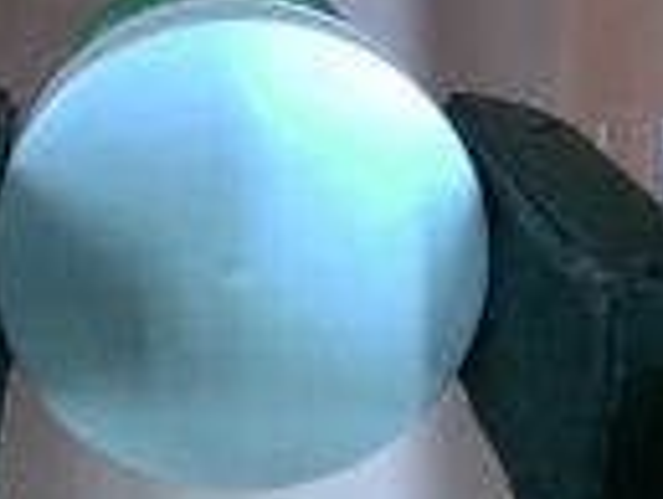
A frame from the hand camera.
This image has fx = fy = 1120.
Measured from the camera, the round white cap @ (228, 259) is 87 mm away.
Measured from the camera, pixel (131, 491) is 206 mm away.
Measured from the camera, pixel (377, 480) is 211 mm away.
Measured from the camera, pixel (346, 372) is 92 mm away.
